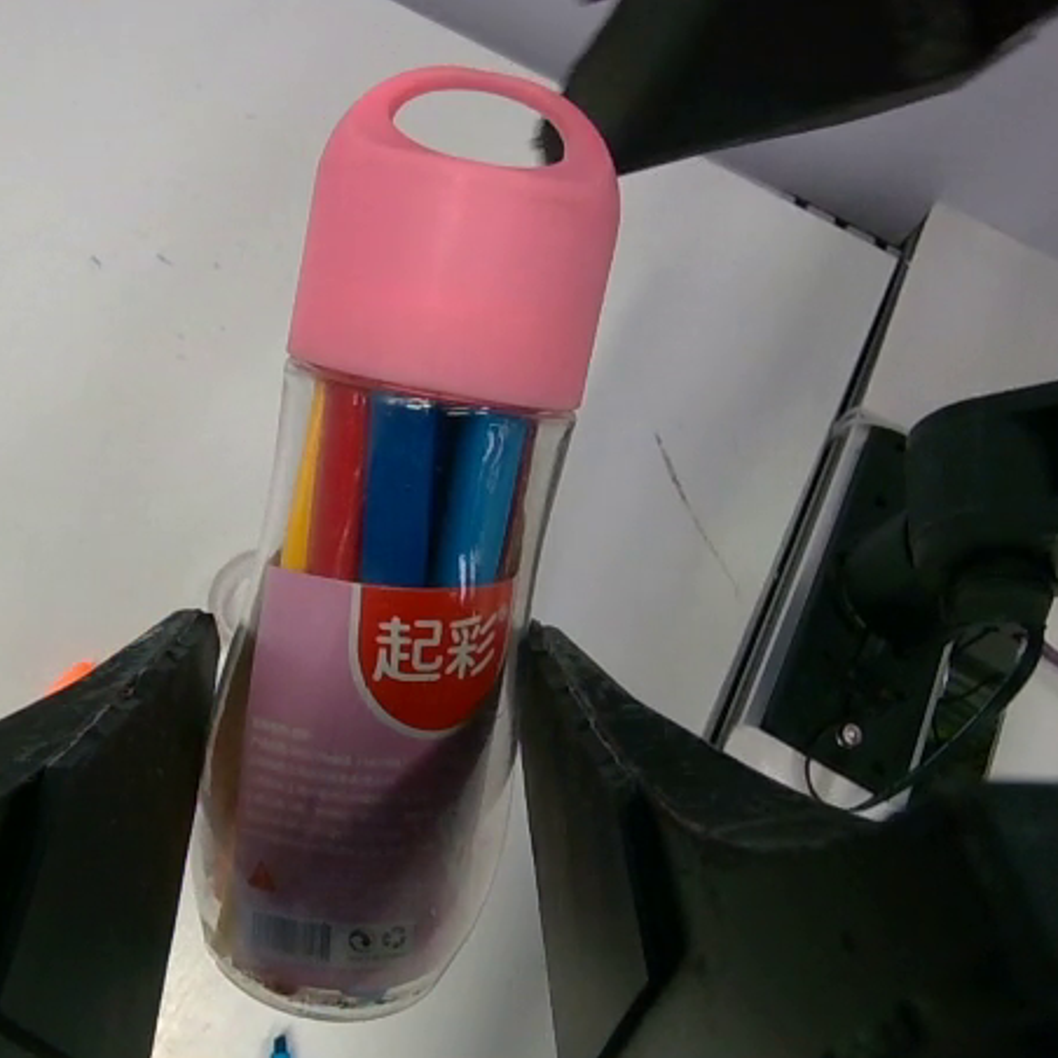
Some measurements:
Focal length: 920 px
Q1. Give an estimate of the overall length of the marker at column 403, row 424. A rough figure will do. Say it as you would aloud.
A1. Twenty-four millimetres.

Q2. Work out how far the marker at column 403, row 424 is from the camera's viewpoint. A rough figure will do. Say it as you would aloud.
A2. One hundred sixteen millimetres.

